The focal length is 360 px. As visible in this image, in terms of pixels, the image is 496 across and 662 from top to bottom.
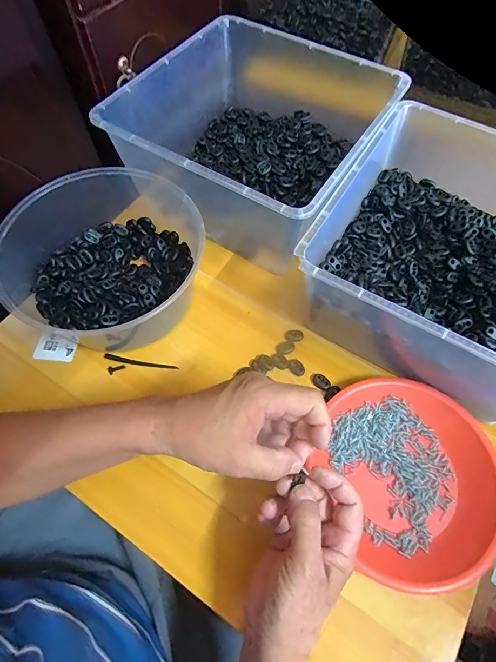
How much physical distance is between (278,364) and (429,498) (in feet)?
0.682

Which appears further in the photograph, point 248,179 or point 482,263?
point 248,179

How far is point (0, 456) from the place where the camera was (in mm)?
289

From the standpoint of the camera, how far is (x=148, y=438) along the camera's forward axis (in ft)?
0.903

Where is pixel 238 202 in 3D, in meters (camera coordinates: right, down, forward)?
(-0.013, -0.176, 0.500)

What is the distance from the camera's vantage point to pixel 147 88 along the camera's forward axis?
0.480 m

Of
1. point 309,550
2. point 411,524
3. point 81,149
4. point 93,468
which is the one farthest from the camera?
point 81,149

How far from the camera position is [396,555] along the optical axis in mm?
348

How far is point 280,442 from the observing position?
1.027 ft

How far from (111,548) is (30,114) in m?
0.597

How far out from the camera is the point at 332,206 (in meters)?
0.376

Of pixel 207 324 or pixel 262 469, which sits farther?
pixel 207 324

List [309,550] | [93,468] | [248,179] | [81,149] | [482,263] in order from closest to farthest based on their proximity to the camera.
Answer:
1. [309,550]
2. [93,468]
3. [482,263]
4. [248,179]
5. [81,149]

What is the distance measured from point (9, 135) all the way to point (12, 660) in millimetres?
606

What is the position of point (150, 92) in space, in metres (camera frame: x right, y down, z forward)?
(-0.130, -0.319, 0.487)

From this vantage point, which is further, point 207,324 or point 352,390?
point 207,324

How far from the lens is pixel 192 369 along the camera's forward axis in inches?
17.41

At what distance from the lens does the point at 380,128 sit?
428 millimetres

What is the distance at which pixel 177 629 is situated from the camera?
39.3cm

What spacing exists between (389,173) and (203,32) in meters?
0.334

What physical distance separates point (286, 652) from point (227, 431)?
0.510 feet

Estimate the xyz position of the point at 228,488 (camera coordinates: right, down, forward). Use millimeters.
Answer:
(-21, 163, 380)

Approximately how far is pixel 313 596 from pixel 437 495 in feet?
0.626
